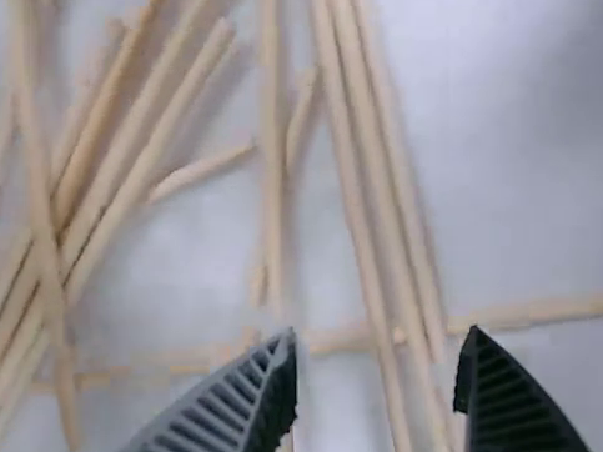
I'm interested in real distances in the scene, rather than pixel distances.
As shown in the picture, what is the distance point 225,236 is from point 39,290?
65mm

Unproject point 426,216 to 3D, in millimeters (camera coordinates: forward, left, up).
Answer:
(167, -37, 3)

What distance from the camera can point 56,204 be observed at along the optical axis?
177 millimetres

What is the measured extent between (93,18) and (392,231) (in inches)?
4.05

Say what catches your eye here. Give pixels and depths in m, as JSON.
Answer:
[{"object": "chopsticks", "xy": [360, 196], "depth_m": 0.167}]

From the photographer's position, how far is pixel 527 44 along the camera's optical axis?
15.1 cm

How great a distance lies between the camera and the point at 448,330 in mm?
178

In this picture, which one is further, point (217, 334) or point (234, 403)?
point (217, 334)

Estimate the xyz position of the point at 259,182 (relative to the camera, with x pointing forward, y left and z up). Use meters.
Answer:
(0.169, 0.013, 0.013)

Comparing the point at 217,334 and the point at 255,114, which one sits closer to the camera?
the point at 255,114

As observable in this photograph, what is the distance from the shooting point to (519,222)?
16.5 cm

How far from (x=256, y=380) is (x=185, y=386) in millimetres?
89

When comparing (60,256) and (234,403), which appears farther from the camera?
(60,256)

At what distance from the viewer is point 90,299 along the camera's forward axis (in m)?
0.186

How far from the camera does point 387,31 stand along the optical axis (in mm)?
153

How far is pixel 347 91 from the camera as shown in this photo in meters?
0.159

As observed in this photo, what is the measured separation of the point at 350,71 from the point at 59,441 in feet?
0.542

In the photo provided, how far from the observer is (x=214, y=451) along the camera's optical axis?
94 millimetres
